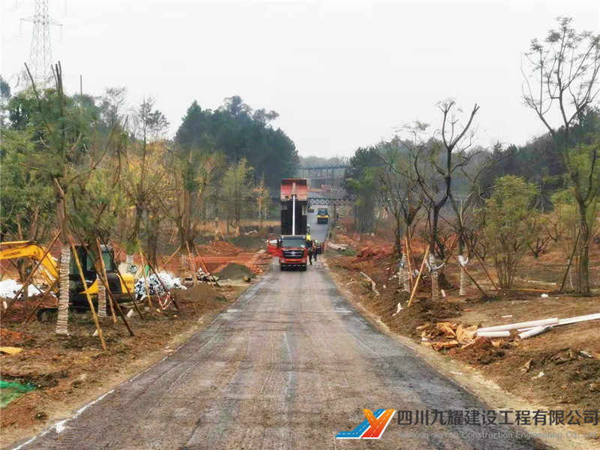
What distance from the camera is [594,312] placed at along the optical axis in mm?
16016

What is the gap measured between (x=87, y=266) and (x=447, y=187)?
12826 mm

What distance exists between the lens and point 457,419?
342 inches

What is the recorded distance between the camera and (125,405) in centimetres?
938

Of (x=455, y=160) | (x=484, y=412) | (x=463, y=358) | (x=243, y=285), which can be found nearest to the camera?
(x=484, y=412)

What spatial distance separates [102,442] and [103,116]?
19.2 metres

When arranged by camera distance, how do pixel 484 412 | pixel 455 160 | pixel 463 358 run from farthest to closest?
pixel 455 160 → pixel 463 358 → pixel 484 412

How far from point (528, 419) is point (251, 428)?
4.27m

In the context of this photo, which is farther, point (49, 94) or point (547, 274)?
point (547, 274)

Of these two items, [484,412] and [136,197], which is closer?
[484,412]

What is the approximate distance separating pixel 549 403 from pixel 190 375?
6674 millimetres

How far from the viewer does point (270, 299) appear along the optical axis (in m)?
28.0

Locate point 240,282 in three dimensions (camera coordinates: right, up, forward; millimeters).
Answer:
(-3933, -3785, 38125)

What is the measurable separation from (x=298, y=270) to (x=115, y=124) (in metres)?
30.0

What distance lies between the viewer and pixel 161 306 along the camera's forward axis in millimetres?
22203

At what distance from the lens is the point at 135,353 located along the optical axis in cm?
1450

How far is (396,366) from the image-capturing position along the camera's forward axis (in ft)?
41.7

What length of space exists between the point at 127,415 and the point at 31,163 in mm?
8854

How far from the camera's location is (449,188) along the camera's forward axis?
2036 centimetres

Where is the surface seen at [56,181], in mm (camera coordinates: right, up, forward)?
(-6014, 1084, 14281)

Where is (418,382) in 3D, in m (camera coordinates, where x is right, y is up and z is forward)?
(2.28, -3.05, 11.16)

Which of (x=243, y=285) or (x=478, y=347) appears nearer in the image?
(x=478, y=347)

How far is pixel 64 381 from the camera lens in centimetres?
1107
